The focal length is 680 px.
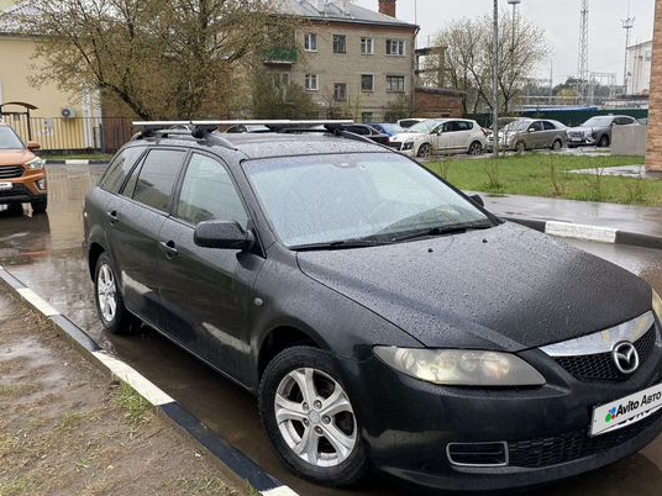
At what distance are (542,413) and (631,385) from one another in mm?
491

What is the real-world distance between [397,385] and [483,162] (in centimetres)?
2103

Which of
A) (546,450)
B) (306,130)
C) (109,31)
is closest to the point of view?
(546,450)

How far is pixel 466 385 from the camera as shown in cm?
260

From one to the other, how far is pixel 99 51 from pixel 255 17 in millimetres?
6062

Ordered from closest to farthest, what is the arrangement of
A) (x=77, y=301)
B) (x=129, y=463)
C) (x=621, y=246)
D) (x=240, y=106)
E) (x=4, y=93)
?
(x=129, y=463) → (x=77, y=301) → (x=621, y=246) → (x=240, y=106) → (x=4, y=93)

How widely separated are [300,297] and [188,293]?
46.7 inches

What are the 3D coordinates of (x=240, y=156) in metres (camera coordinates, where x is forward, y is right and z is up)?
(4.12, -0.55, 0.56)

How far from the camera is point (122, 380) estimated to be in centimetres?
431

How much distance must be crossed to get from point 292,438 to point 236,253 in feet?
3.37

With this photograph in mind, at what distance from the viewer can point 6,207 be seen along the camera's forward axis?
559 inches

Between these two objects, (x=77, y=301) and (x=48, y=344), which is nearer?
(x=48, y=344)

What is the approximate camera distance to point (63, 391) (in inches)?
174

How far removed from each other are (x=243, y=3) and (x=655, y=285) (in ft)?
78.3

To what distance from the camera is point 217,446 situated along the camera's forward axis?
3411 millimetres

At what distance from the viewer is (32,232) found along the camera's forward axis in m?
11.1

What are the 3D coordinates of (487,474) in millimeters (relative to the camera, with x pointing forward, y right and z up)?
(2607, 603, -873)

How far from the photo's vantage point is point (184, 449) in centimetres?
351

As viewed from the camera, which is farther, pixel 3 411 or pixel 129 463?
pixel 3 411

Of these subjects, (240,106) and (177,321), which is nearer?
(177,321)

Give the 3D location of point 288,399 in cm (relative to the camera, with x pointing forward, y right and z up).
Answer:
(323, -20, -71)

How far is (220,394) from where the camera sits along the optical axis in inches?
171

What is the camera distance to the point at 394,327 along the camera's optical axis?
8.98 feet
